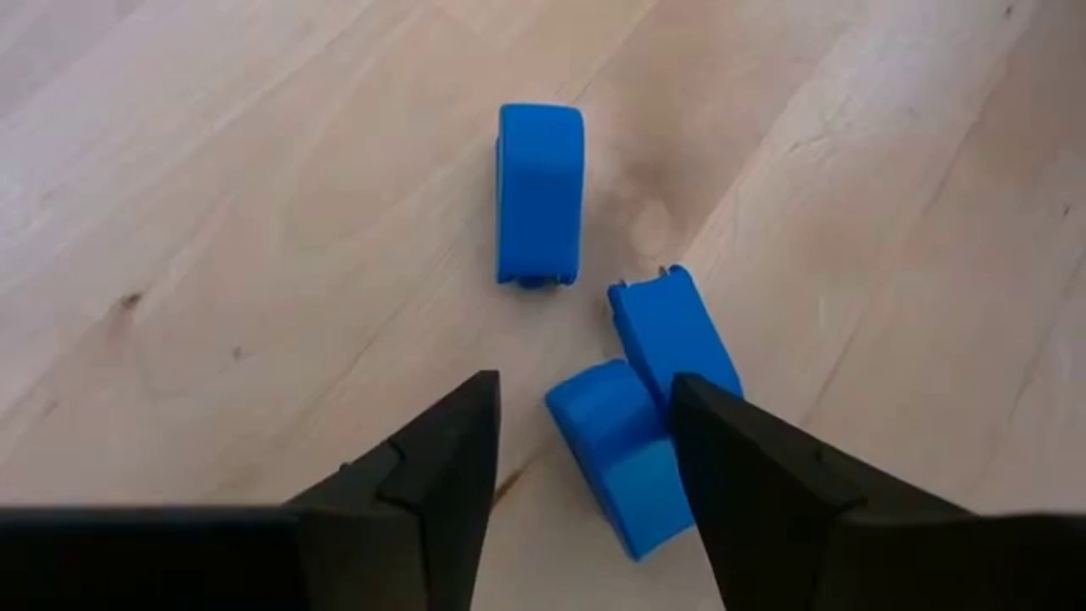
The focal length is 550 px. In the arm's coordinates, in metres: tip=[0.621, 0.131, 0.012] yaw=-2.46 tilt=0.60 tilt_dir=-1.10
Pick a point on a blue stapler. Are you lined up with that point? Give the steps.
Blue stapler: at (637, 399)
Spot straight below the gripper: (595, 400)
Error right in the image ≈ 0.008 m
Error up in the image ≈ 0.000 m
Image right, in the arm's axes = (cos(yaw), sin(yaw)) = (cos(-2.46), sin(-2.46)) = (-0.777, -0.630)
Image up, in the arm's axes = (-sin(yaw), cos(yaw)) = (0.630, -0.777)
Move = error right × image right + error up × image up = 0.008 × (-0.777, -0.630) + 0.000 × (0.630, -0.777) = (-0.006, -0.005) m
Goal = tip + move = (0.621, 0.131) + (-0.006, -0.005) = (0.615, 0.126) m
Length of the move = √((-0.006)² + (-0.005)²) = 0.008 m
Lined up (within 0.02 m)? 0.008 < 0.02, so yes
